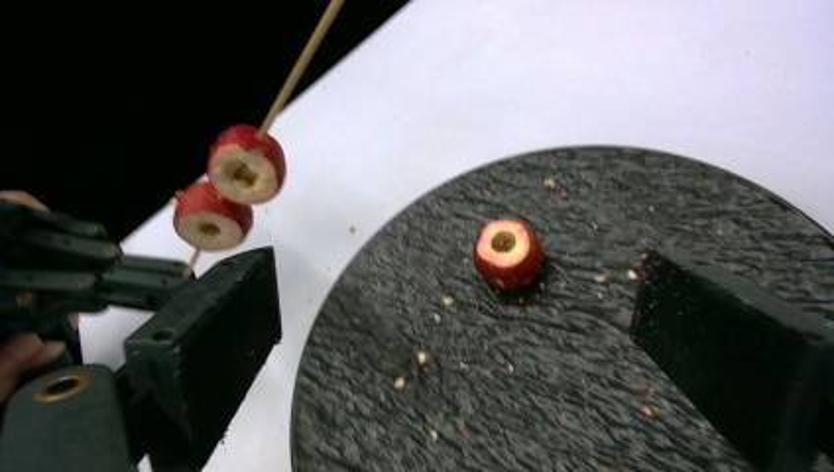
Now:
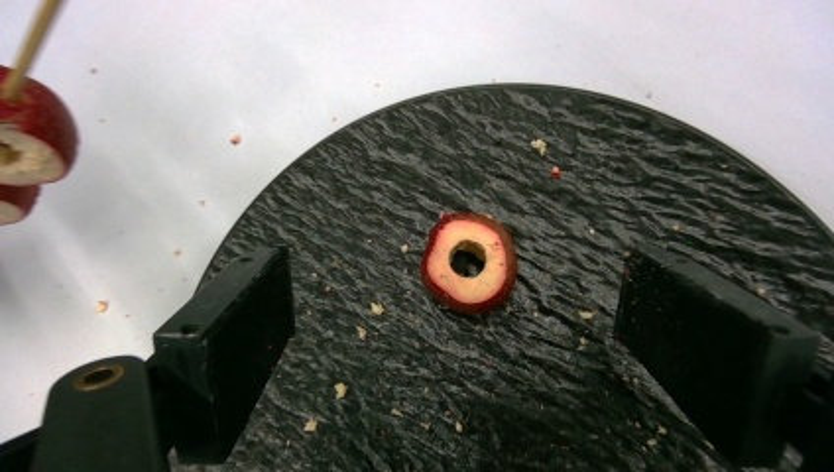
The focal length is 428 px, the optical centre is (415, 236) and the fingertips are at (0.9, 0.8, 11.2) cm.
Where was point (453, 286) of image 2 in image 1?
[493, 258]
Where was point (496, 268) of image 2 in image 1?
[522, 243]
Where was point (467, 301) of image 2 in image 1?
[502, 266]
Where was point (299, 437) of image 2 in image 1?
[392, 389]
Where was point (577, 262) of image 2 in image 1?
[591, 260]
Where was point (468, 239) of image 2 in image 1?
[503, 229]
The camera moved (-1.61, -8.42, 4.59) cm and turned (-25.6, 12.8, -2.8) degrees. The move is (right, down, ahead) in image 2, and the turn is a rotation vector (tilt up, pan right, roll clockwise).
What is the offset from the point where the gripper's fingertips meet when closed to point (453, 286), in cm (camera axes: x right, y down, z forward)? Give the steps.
In image 1: (493, 258)
Lens distortion: small
With the camera's turn undone = (493, 258) rotated by (25.6, -12.8, 2.8) degrees = (401, 60)
Shift in y = 60 − 286 = -226 px
Pixels from centre = 60 − 236 = -176 px
Depth = (focal length × move down − pixels from centre × move ahead) ÷ shift = (428 × (-8.42) − (-176) × 4.59) ÷ (-226) = (-3603.76 − (-807.84)) ÷ (-226) = -2795.92 ÷ (-226) = 12.4 cm
Right of the camera = (x − centre x) × depth ÷ focal length = (453 − 415) × 12.4 ÷ 428 = 1.1 cm
Down from the camera = (y − centre y) × depth ÷ focal length = (286 − 236) × 12.4 ÷ 428 = 1.4 cm
Offset = (right, down, depth) − fingertips = (1.1, 1.4, 12.4) − (0.9, 0.8, 11.2) = (0.2, 0.6, 1.2) cm
Is that point where the fingertips would close? maybe
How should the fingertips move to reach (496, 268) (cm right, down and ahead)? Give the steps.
In image 1: (522, 243)
Lens distortion: small
With the camera's turn undone = (522, 243) rotated by (25.6, -12.8, 2.8) degrees = (433, 45)
Shift in y = 45 − 268 = -223 px
Pixels from centre = 45 − 236 = -191 px
Depth = (focal length × move down − pixels from centre × move ahead) ÷ shift = (428 × (-8.42) − (-191) × 4.59) ÷ (-223) = (-3603.76 − (-876.69)) ÷ (-223) = -2727.07 ÷ (-223) = 12.2 cm
Right of the camera = (x − centre x) × depth ÷ focal length = (496 − 415) × 12.2 ÷ 428 = 2.3 cm
Down from the camera = (y − centre y) × depth ÷ focal length = (268 − 236) × 12.2 ÷ 428 = 0.9 cm
Offset = (right, down, depth) − fingertips = (2.3, 0.9, 12.2) − (0.9, 0.8, 11.2) = (1.4, 0.1, 1.0) cm
Is that point where the fingertips would close? maybe
